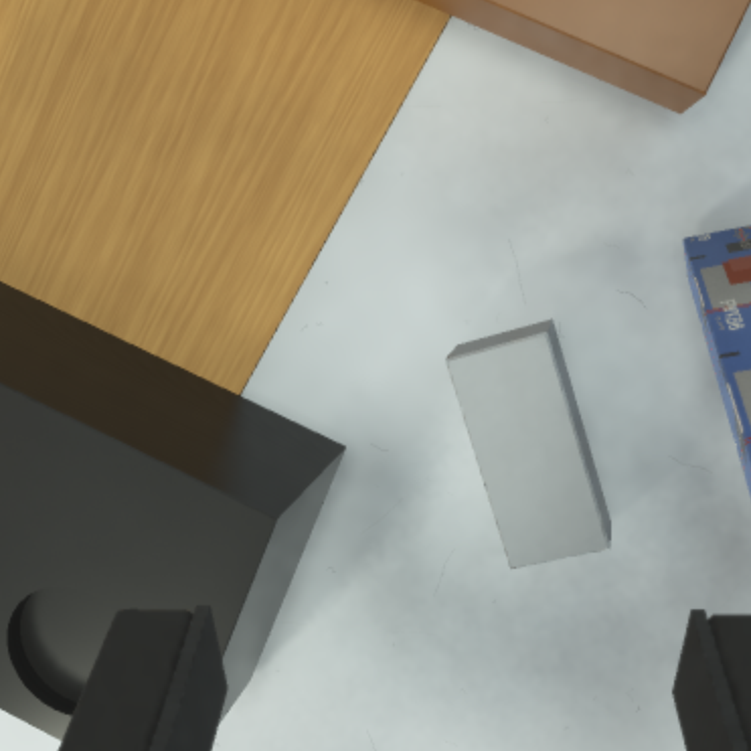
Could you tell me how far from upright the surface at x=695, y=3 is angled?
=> 90°
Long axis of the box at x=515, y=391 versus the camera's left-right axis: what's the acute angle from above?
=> 71°
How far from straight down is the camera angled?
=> 21°
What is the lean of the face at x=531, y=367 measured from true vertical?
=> 90°
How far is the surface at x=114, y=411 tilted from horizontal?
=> 90°
